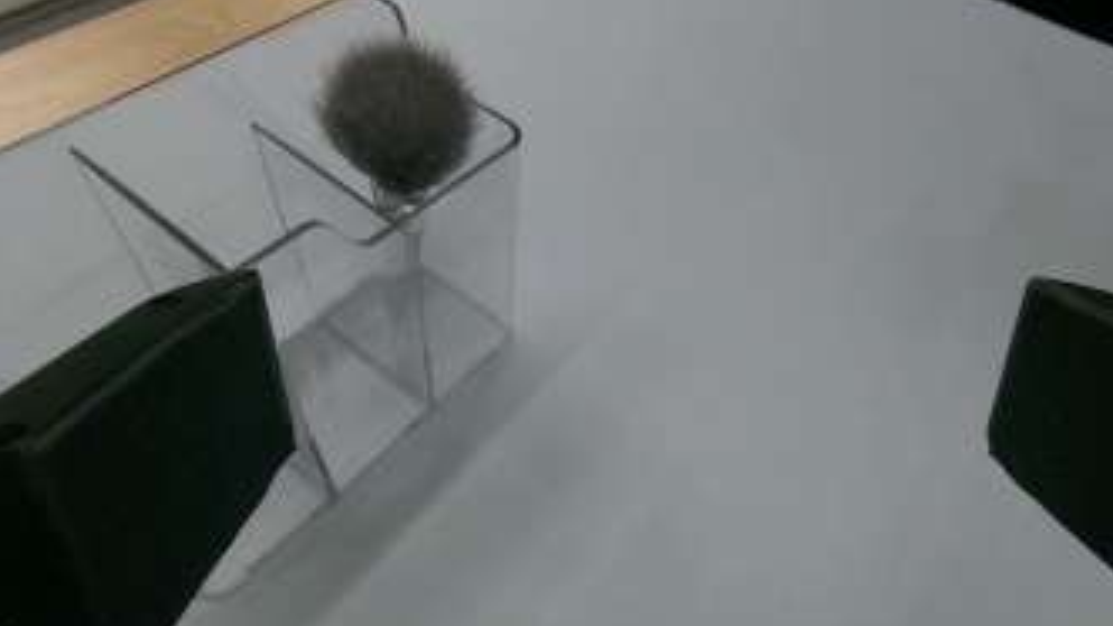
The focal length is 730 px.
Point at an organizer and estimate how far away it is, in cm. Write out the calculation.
Location: (203, 190)
Edge pixels: (104, 108), (400, 435)
Apparent size = sqrt((400 - 104)^2 + (435 - 108)^2) = 441 px
Physical size ≈ 11.3 cm
Distance from the camera = focal length * physical size / apparent size = 730 * 11.3 / 441 = 18.7 cm
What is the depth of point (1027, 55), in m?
0.401
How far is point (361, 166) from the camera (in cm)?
12.8
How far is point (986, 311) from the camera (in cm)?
28.8
